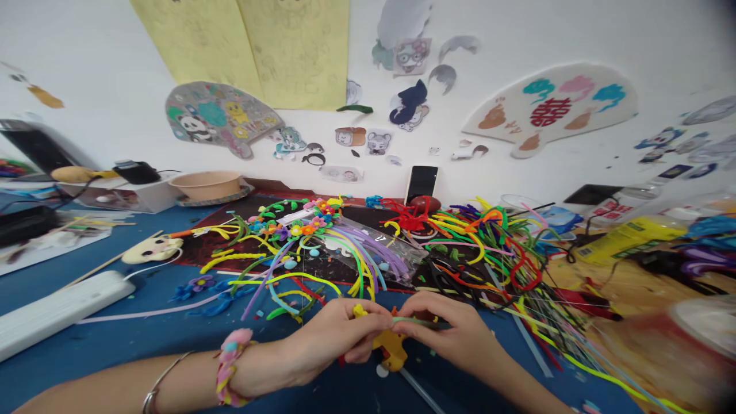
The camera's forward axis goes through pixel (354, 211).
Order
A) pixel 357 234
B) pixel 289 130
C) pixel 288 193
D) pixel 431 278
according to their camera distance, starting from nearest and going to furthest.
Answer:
pixel 431 278 → pixel 357 234 → pixel 289 130 → pixel 288 193

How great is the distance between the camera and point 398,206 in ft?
1.586

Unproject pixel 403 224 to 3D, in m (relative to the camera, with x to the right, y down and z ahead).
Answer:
(0.120, 0.043, 0.444)

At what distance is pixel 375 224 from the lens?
47.5 cm

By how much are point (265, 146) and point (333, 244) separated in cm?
42.6

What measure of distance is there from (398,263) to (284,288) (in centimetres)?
20.9

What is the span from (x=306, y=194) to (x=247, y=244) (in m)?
0.308

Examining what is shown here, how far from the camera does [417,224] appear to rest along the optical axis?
1.368ft

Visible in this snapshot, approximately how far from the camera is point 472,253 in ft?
1.288

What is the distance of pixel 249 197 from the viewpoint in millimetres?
562

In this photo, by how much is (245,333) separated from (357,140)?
20.87 inches

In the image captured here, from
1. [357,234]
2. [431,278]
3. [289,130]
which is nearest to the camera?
[431,278]

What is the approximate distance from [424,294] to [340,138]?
0.495m

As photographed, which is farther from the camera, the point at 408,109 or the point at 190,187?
the point at 190,187

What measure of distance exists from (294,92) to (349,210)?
394 mm

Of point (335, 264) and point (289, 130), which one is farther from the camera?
point (289, 130)

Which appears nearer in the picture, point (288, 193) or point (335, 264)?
point (335, 264)

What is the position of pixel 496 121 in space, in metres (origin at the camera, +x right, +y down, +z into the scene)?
(0.332, -0.277, 0.424)

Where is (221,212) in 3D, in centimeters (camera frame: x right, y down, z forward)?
(-36.2, 0.2, 49.6)

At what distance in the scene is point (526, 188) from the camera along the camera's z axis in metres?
0.559

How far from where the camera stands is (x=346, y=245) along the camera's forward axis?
1.278 ft

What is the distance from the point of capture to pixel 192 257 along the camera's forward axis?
36.3 centimetres

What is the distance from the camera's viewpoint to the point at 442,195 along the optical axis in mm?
586
